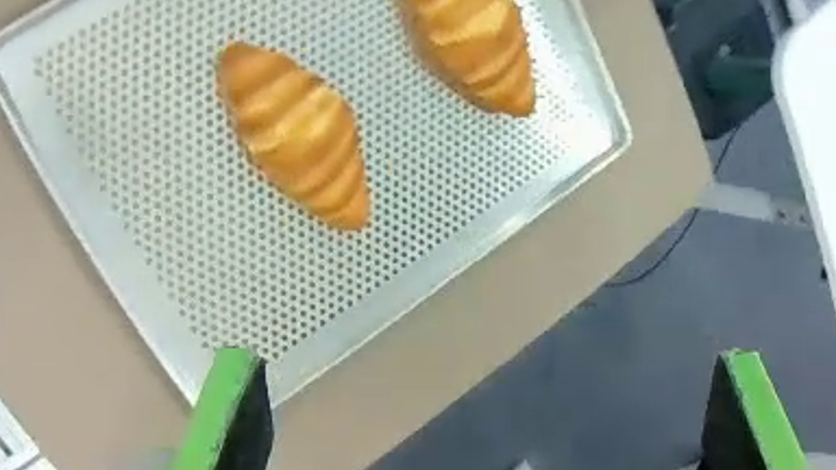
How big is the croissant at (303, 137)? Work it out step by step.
Physical span ~ 13.9 cm
Edge pixels: (220, 53), (369, 203)
Span in the image = sqrt((369 - 220)**2 + (203 - 53)**2) = 211 px
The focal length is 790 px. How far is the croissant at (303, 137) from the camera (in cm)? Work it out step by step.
Distance = focal length * physical span / span in the image = 790 * 13.9 / 211 = 52.0 cm
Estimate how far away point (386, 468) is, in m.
1.57
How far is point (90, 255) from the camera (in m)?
0.45
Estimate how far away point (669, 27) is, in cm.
129.9
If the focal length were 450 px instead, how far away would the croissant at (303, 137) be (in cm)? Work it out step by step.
Distance = focal length * physical span / span in the image = 450 * 13.9 / 211 = 29.6 cm
